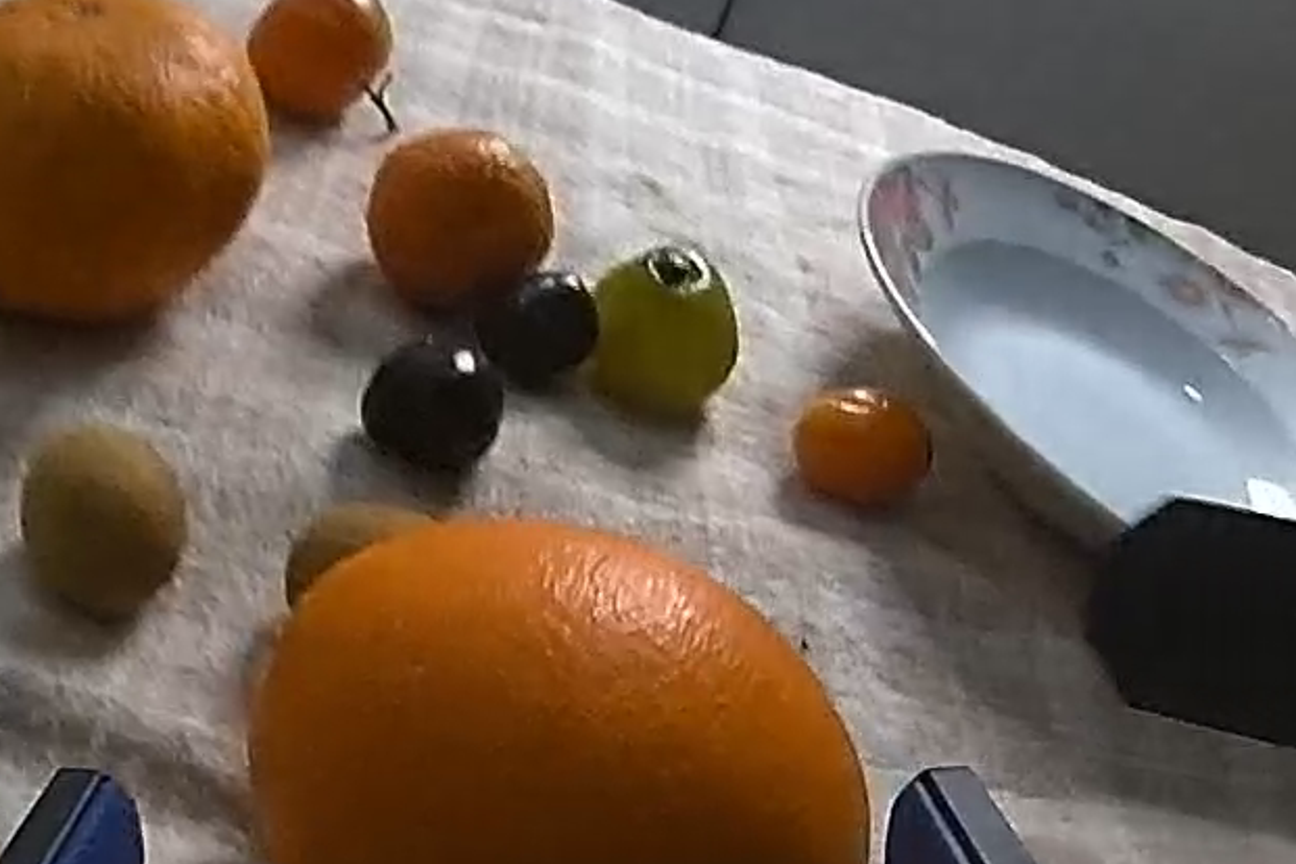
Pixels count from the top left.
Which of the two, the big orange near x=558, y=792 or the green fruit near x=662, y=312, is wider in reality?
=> big orange
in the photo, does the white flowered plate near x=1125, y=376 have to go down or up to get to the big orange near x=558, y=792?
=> down
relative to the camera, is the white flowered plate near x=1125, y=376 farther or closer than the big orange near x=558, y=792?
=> farther
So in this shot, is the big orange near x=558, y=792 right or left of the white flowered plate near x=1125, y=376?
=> left
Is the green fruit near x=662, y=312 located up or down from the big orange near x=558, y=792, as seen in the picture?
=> up
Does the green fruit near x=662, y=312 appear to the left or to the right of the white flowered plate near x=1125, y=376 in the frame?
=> left
